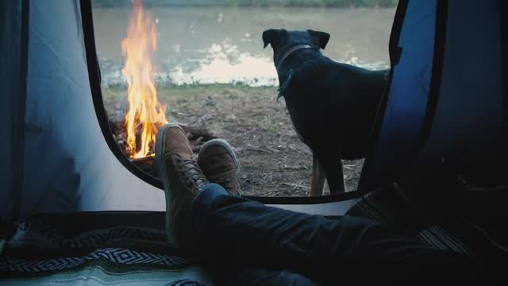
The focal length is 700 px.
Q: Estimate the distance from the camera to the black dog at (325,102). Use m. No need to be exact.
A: About 2.9 m.
